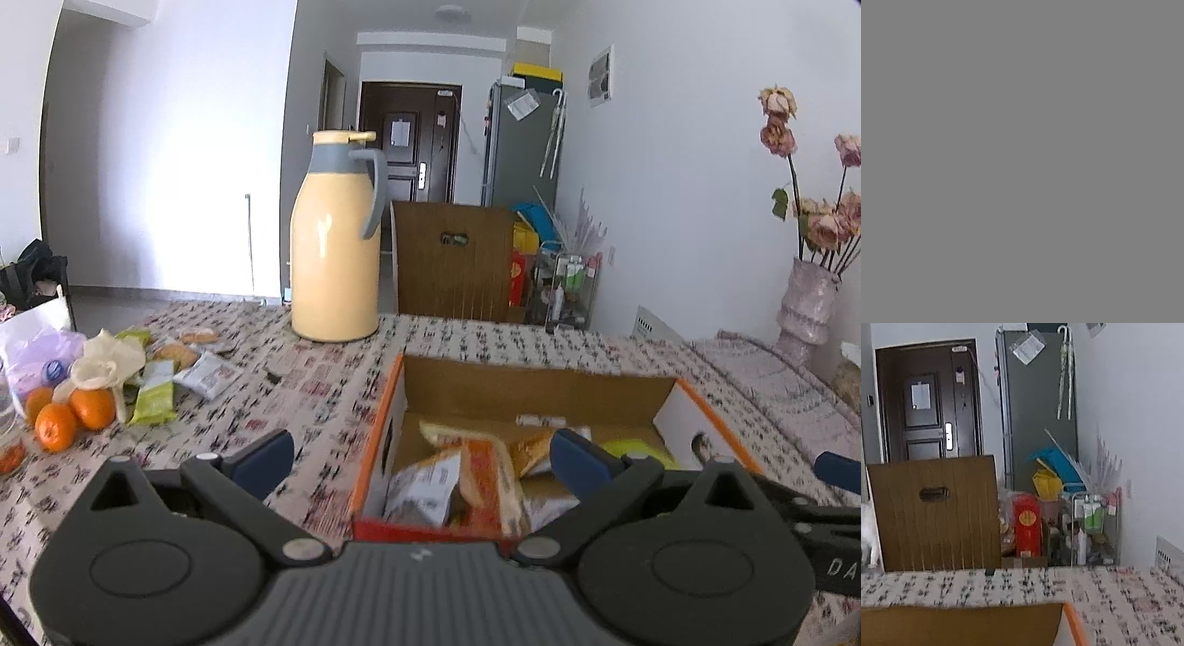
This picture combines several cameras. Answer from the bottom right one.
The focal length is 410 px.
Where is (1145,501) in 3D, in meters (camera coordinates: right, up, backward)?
(0.534, -0.054, -1.745)

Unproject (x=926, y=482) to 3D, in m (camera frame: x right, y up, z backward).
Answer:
(-0.287, 0.009, -1.224)

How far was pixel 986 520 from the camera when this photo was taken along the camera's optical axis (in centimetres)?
126.4

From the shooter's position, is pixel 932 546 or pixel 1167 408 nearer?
pixel 932 546

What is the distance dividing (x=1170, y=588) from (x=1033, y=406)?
260.2cm

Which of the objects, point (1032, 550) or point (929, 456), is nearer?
point (1032, 550)

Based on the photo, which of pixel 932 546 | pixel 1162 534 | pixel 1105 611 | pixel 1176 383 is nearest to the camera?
pixel 1105 611

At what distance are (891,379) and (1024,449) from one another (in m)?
2.397

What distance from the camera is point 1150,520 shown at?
5.520ft

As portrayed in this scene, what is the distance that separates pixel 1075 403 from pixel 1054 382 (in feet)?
0.723

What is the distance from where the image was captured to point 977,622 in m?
0.382

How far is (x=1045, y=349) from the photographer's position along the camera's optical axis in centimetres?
303.5

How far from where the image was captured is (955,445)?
484.9 cm

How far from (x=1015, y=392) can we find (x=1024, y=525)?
1418 mm

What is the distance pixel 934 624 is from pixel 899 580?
0.291 metres

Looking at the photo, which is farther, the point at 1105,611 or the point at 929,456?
the point at 929,456

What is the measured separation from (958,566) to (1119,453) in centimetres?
119.2

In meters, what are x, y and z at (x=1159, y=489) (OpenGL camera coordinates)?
(0.541, 0.001, -1.578)

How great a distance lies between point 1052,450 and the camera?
278.6cm

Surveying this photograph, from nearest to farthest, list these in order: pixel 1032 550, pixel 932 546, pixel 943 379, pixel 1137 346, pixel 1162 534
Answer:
pixel 932 546 < pixel 1162 534 < pixel 1137 346 < pixel 1032 550 < pixel 943 379

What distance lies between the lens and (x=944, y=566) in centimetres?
121.9

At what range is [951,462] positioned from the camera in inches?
49.72

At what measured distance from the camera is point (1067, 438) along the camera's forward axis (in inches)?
123.50
